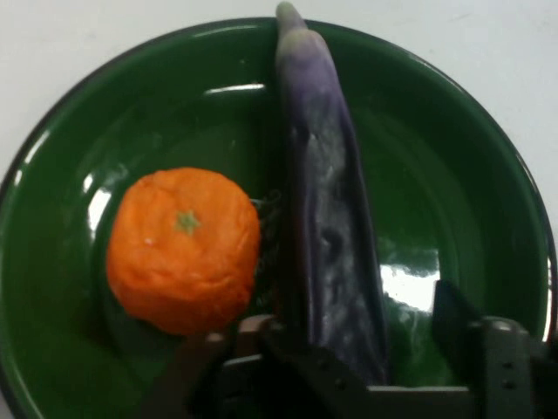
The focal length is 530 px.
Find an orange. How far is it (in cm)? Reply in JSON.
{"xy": [184, 249], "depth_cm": 18.2}
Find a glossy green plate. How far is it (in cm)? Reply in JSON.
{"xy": [462, 201], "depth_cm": 24.1}
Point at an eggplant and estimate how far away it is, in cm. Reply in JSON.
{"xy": [327, 227], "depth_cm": 19.7}
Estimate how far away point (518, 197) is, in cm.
22.4
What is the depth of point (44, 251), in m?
0.21
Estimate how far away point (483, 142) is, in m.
0.24
